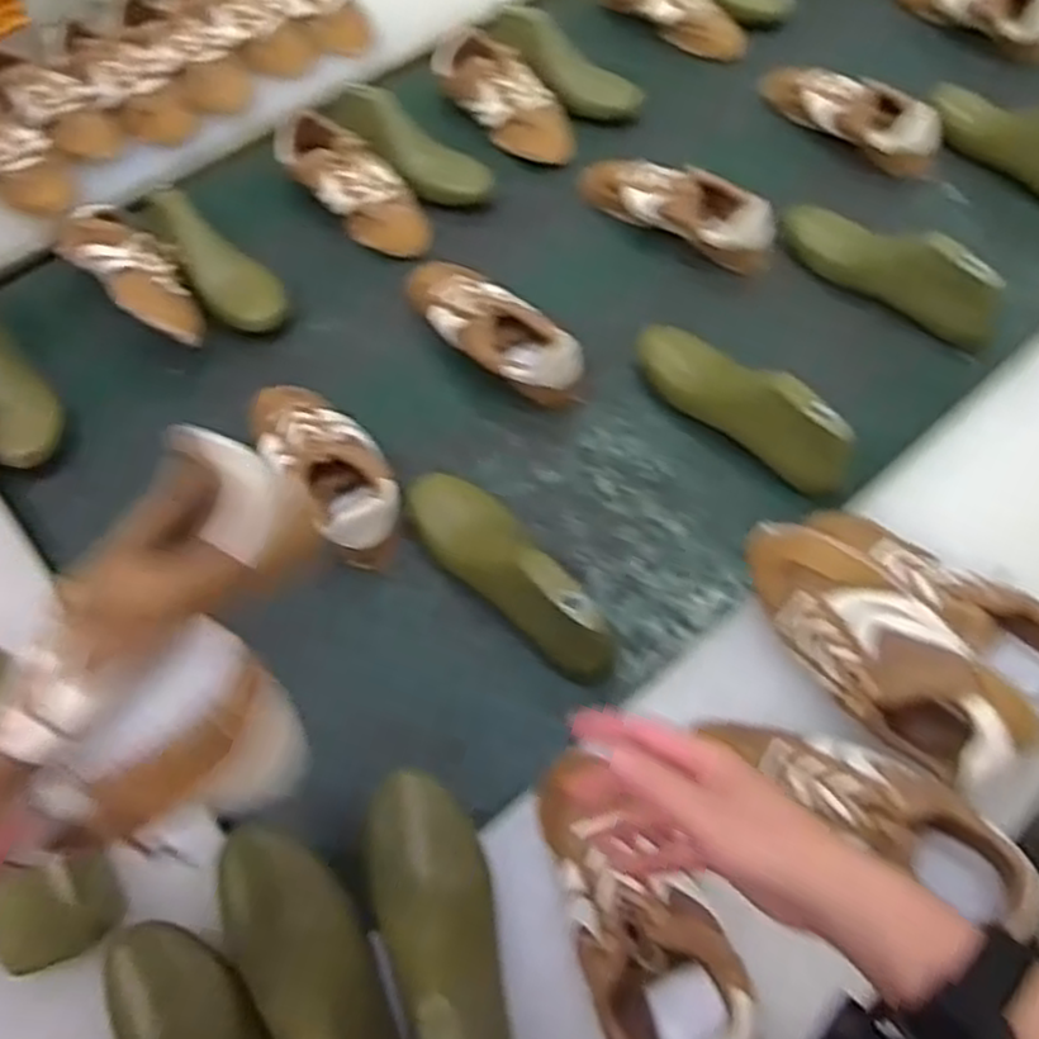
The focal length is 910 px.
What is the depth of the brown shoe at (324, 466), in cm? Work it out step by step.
Opposite edges: (261, 389), (390, 556)
Physical span parallel to the image plane ≈ 19.7 cm
Apparent span = √((390 - 261)² + (556 - 389)²) = 211 px
Depth = focal length · physical span / apparent span = 910 · 19.7 / 211 = 85.0 cm
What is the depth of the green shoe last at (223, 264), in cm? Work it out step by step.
Opposite edges: (144, 200), (284, 325)
Physical span parallel to the image plane ≈ 20.6 cm
Apparent span = √((284 - 144)² + (325 - 200)²) = 188 px
Depth = focal length · physical span / apparent span = 910 · 20.6 / 188 = 99.7 cm
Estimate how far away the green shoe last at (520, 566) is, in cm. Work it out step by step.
Opposite edges: (414, 479), (608, 674)
Physical span parallel to the image plane ≈ 23.4 cm
Apparent span = √((608 - 414)² + (674 - 479)²) = 275 px
Depth = focal length · physical span / apparent span = 910 · 23.4 / 275 = 77.4 cm
